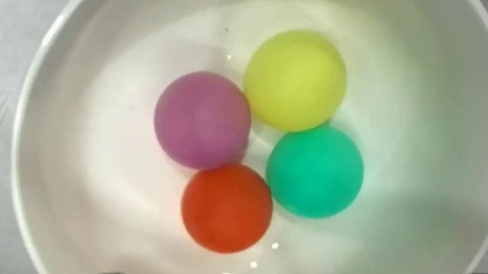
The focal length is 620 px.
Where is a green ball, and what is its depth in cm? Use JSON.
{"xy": [315, 172], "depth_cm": 26.2}
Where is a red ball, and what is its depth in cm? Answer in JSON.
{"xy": [226, 209], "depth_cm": 27.9}
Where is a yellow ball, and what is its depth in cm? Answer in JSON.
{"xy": [296, 80], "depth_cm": 23.8}
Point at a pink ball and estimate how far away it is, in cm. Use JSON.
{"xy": [203, 120], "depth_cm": 25.7}
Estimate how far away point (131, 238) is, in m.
0.292
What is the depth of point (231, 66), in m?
0.269
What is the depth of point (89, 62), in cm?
23.9
